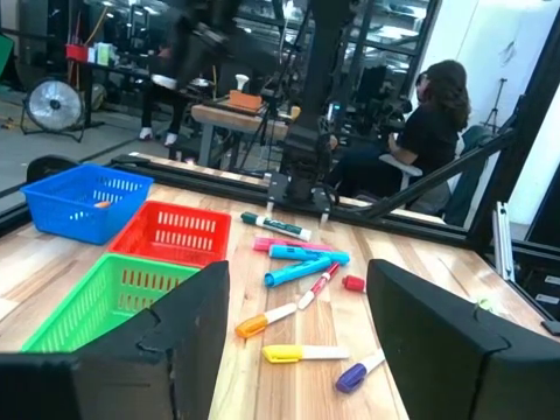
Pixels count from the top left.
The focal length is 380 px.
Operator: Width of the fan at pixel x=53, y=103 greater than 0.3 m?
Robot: yes
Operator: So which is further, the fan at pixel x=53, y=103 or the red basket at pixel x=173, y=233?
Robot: the fan
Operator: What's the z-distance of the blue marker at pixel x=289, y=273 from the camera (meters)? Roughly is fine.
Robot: approximately 0.48 m
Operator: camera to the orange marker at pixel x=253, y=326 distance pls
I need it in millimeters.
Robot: approximately 378 mm
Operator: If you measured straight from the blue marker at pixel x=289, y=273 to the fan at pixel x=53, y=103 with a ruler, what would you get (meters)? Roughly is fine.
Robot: approximately 3.81 m
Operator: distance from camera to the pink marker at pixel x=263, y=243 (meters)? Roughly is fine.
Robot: approximately 0.56 m
